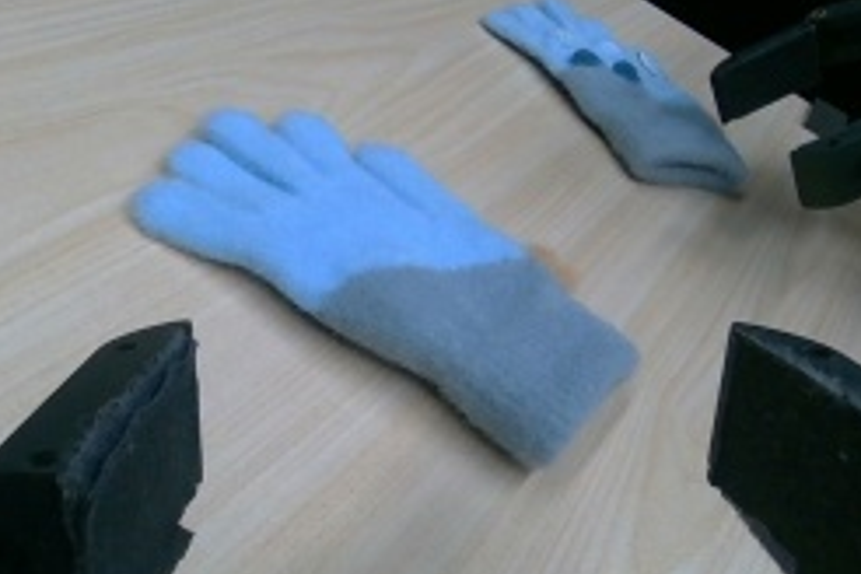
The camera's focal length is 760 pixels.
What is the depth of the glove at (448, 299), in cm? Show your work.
Actual size ≈ 12.9 cm
Edge pixels: (191, 140), (602, 395)
Size in pixels = √((602 - 191)² + (395 - 140)²) = 484 px
Depth = focal length · actual size / size in pixels = 760 · 12.9 / 484 = 20.3 cm
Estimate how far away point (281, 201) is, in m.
0.20
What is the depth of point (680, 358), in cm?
22.8
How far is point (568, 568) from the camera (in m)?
0.17
